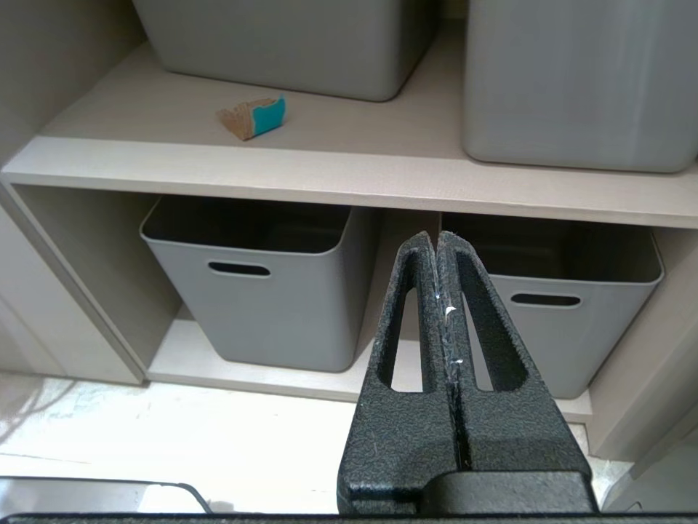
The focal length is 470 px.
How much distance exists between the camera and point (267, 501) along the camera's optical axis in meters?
0.69

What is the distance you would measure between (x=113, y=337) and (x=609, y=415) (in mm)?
744

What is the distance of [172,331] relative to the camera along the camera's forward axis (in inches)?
33.55

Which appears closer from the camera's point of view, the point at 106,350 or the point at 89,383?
the point at 106,350

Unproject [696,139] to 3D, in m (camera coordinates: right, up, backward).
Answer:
(0.324, 0.115, -0.400)

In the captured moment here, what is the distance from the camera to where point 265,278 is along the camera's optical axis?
0.60 m

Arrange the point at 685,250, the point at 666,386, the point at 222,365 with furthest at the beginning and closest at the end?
the point at 222,365 → the point at 666,386 → the point at 685,250

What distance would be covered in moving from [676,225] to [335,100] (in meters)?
0.40

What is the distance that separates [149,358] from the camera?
802 millimetres

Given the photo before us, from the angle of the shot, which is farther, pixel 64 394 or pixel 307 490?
pixel 64 394

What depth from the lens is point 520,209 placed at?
17.06 inches

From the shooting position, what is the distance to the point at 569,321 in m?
0.56

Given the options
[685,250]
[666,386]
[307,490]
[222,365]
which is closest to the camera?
[685,250]

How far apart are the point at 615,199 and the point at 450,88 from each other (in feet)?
0.85

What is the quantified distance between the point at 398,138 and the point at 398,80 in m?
0.09

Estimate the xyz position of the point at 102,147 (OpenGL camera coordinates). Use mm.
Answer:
(-268, 125, -532)

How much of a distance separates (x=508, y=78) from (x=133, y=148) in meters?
0.40

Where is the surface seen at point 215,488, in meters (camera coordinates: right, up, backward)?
(-0.197, -0.337, -0.708)

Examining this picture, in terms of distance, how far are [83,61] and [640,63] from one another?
0.63 meters

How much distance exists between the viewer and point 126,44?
68.4cm

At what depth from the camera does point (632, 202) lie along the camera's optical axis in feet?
1.38

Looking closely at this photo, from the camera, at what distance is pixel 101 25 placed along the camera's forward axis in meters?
0.64

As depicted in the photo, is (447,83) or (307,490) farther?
(307,490)
